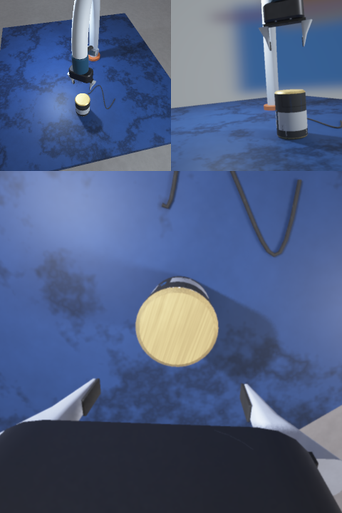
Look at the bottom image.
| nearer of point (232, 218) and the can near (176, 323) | The can near (176, 323) |
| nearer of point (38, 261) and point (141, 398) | Point (38, 261) |
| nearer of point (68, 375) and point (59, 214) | Point (59, 214) |
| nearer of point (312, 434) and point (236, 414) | Point (236, 414) |
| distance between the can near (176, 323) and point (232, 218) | 158 millimeters |
